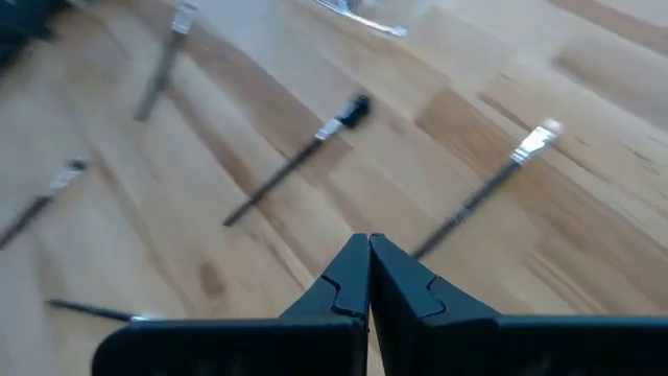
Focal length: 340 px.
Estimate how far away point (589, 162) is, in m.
0.211
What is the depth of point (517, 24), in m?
0.251
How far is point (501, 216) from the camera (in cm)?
21.7
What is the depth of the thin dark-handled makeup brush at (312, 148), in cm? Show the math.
Physical size ≈ 15.4 cm
Endpoints: (225, 225), (369, 100)
Apparent size = √((369 - 225)² + (225 - 100)²) = 191 px
Depth = focal length × physical size / apparent size = 340 × 15.4 / 191 = 27.4 cm
